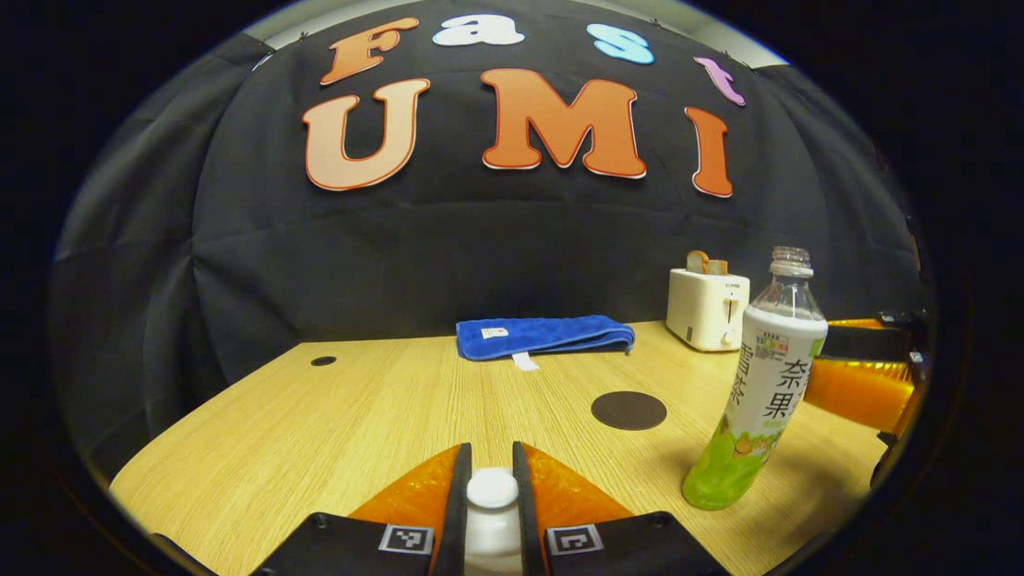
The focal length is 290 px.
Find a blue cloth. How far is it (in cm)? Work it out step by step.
Position in the image: (539, 334)
Edges: (456, 341), (632, 331)
Span in pixels = √((632 − 456)² + (341 − 331)²) = 176 px
True span ≈ 33.4 cm
Depth = focal length × true span ÷ span in pixels = 290 × 33.4 ÷ 176 = 55.0 cm
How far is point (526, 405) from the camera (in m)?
0.362
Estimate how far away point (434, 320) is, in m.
0.624
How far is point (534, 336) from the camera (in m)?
0.545
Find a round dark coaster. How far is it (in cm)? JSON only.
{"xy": [629, 410], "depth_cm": 31.2}
